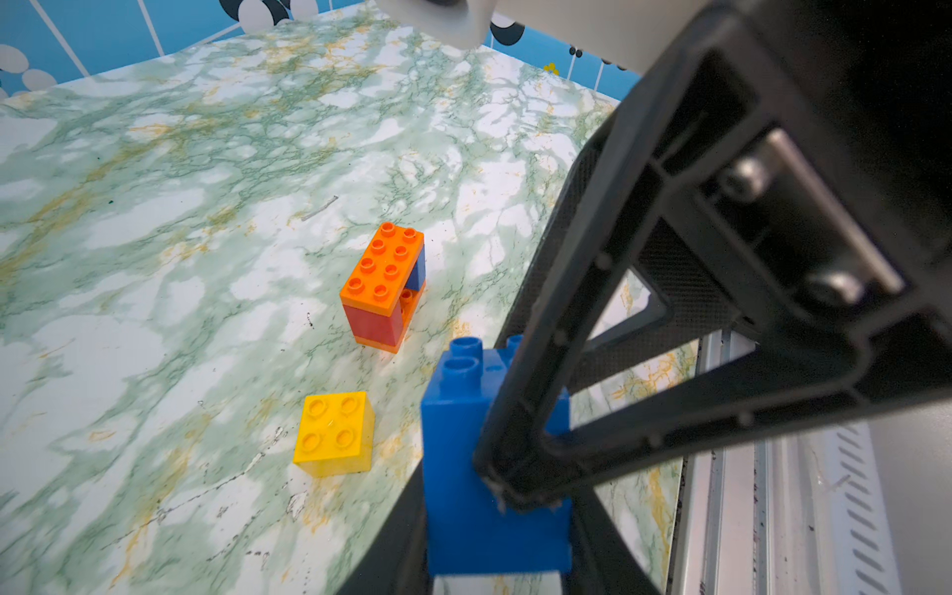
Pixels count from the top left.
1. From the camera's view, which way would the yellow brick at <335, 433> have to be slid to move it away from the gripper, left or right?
left
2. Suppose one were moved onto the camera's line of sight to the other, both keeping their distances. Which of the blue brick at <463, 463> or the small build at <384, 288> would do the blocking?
the blue brick
